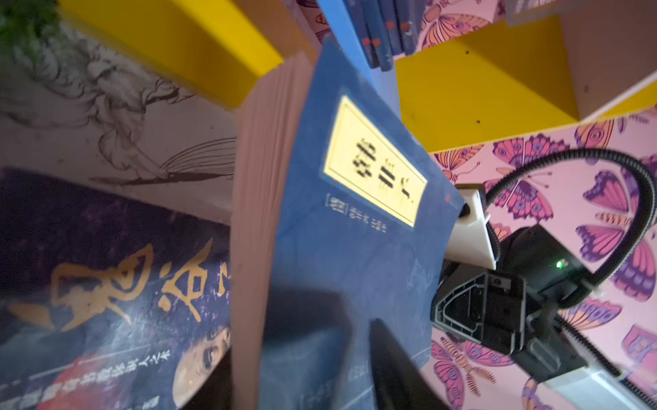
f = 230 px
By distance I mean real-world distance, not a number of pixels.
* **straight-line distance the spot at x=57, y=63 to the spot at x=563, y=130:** 964 mm
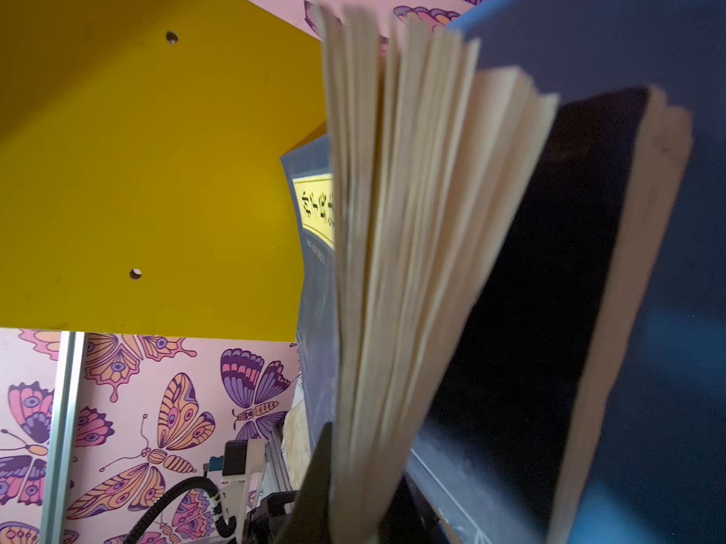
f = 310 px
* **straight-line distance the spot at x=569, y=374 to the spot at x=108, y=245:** 222 mm
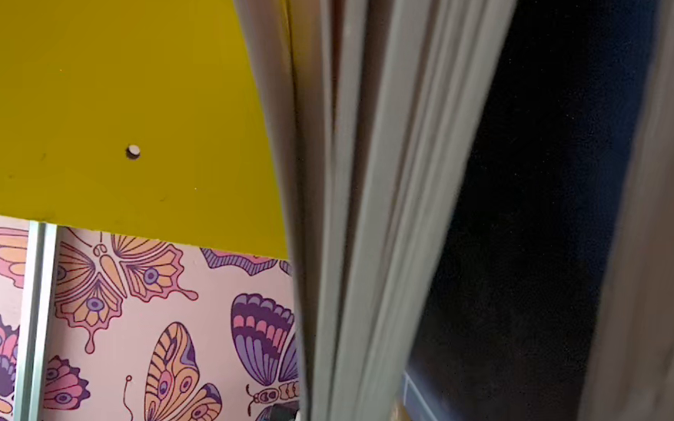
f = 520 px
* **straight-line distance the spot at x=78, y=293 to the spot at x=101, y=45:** 522 mm
